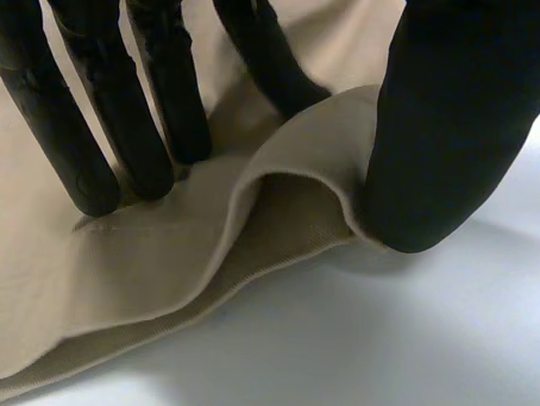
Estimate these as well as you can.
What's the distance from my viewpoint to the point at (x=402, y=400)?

~4.0 in.

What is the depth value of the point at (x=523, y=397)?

~3.9 in.

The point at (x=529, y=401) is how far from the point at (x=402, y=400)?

~1.0 in.

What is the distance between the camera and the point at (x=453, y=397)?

~4.0 in.

